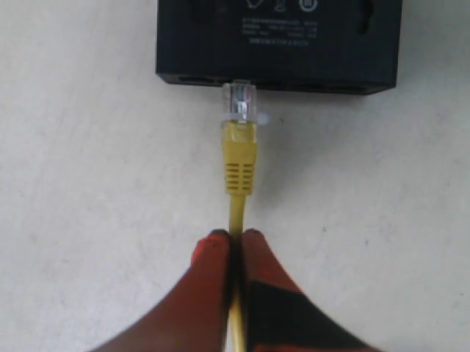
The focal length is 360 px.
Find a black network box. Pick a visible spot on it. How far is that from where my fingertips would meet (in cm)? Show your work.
Where the fingertips would meet: at (238, 255), depth: about 12.0 cm
Black network box: at (305, 45), depth: about 11.8 cm
Ahead = object depth - fingertip depth = 11.8 - 12.0 = -0.2 cm
Right of the fingertips: about 2.2 cm
Down from the fingertips: about -6.9 cm
Straight-line distance = sqrt(ahead^2 + right^2 + down^2) = sqrt((-0.2)^2 + 2.2^2 + (-6.9)^2) = 7.2 cm
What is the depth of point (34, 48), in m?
0.141
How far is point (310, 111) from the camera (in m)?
0.146
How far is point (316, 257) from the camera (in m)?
0.149
